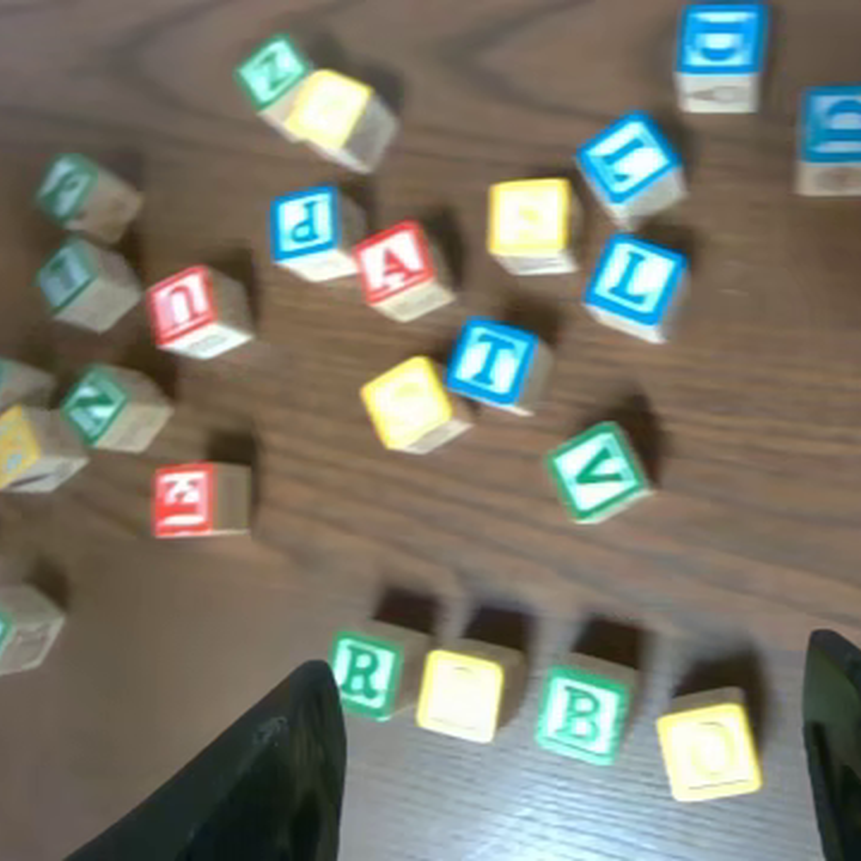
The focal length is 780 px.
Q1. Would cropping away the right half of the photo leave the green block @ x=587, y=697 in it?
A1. no

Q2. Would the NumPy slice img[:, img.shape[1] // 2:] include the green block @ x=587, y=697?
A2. yes

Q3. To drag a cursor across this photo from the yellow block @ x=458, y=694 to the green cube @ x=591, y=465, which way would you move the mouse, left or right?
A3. right

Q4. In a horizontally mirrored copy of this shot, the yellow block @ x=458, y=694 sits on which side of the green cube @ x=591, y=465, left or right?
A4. right

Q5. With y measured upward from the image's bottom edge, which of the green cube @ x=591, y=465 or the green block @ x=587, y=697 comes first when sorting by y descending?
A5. the green cube

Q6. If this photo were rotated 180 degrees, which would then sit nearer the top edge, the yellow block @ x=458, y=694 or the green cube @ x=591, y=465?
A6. the yellow block

